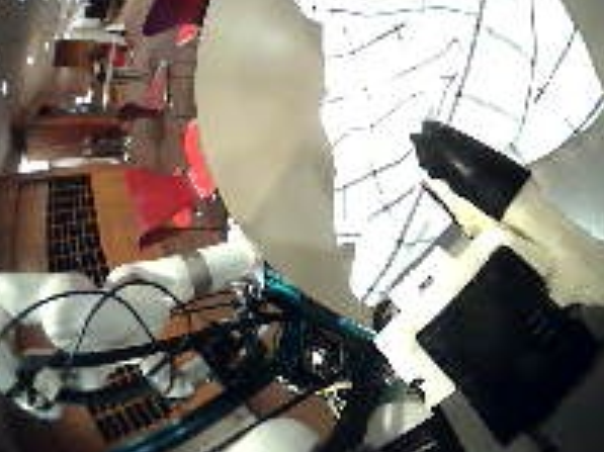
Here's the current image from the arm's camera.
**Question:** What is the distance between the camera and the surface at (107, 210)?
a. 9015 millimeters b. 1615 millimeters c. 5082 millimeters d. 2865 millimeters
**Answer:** d. 2865 millimeters

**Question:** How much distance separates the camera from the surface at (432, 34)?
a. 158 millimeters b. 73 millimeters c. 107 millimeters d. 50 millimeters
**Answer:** a. 158 millimeters

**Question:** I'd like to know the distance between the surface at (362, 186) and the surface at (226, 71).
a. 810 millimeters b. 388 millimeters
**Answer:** b. 388 millimeters

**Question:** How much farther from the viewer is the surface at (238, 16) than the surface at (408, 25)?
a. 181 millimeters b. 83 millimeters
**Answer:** a. 181 millimeters

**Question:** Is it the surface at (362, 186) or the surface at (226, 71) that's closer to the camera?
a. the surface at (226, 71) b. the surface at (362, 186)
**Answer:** b. the surface at (362, 186)

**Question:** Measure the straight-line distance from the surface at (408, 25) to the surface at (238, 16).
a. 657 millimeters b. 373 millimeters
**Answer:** b. 373 millimeters

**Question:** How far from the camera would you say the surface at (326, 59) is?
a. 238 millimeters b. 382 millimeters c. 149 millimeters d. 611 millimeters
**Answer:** a. 238 millimeters

